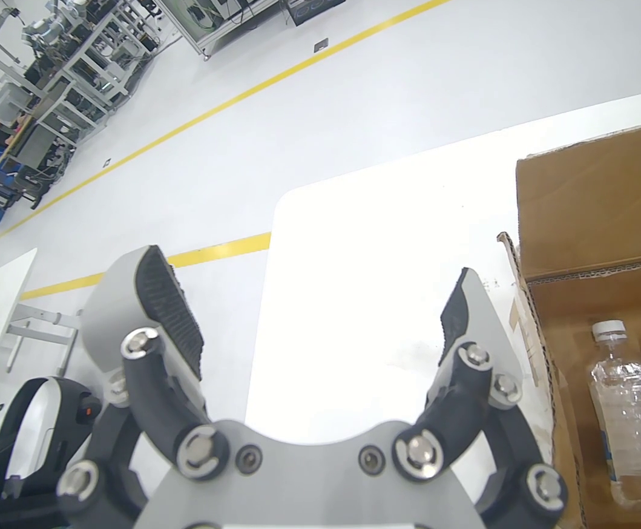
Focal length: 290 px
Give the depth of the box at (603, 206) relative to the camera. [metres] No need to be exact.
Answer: 0.2 metres
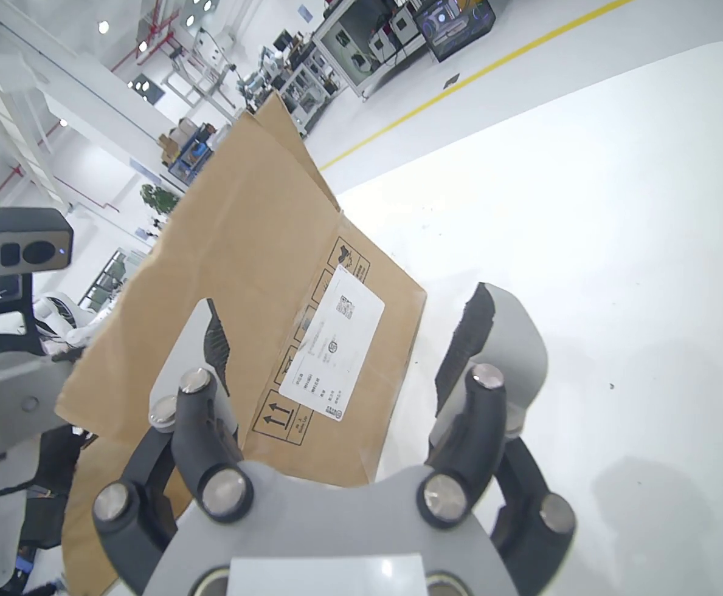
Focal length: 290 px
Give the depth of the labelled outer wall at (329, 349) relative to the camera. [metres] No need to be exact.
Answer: 0.3 metres
